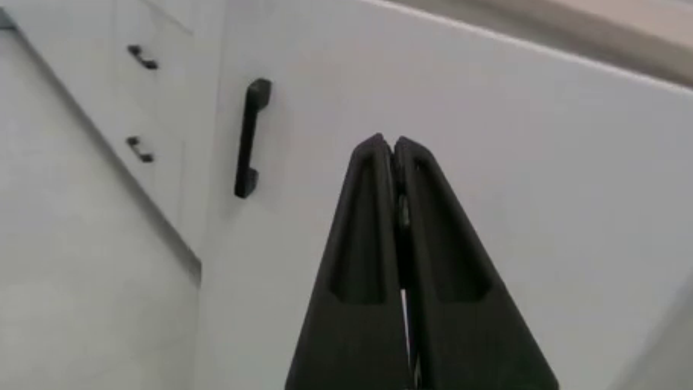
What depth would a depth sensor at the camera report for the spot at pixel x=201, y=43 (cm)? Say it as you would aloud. Eighty-nine centimetres
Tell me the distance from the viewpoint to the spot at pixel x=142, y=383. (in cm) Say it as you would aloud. Eighty-six centimetres
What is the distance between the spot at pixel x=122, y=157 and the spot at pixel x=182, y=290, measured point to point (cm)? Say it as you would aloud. Fifty-one centimetres
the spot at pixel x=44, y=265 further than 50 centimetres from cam Yes
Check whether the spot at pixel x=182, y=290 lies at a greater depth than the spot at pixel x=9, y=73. No
